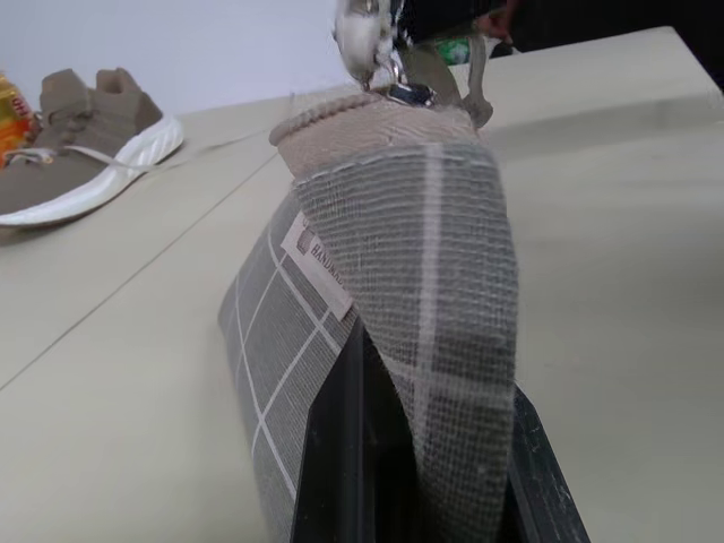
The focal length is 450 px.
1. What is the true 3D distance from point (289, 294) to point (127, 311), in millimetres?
roughly 181 mm
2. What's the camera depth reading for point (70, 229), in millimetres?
Somewhere near 429 mm.
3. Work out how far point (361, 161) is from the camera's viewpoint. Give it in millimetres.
It's about 64 mm away.
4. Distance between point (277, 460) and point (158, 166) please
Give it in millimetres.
About 492 mm.
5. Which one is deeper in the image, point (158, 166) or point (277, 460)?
Point (158, 166) lies farther out.
